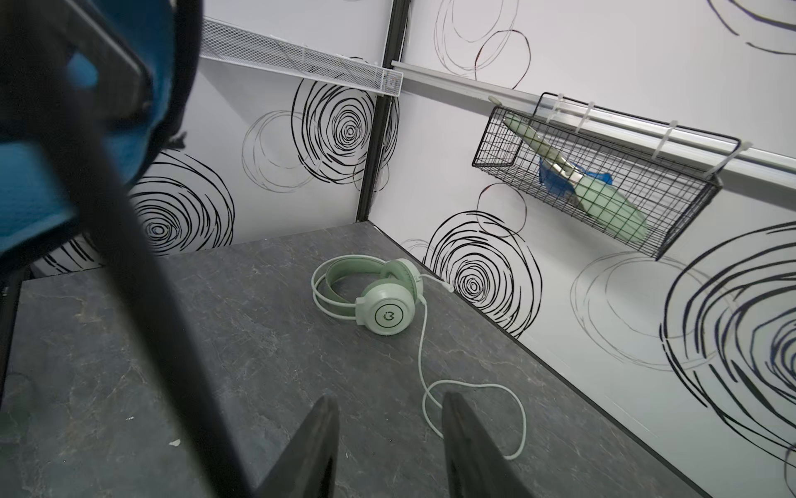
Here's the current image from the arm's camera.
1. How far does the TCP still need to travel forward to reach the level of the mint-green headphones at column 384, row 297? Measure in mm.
328 mm
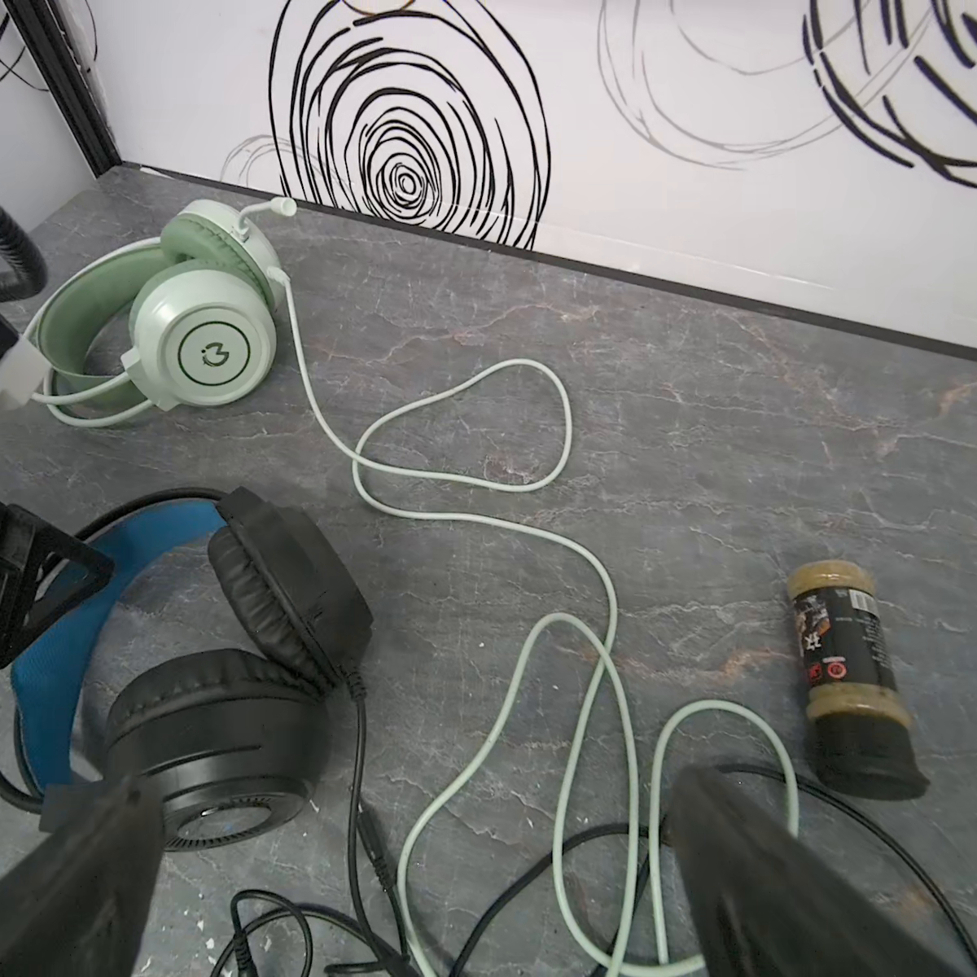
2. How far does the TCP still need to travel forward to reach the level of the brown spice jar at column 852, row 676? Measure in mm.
135 mm
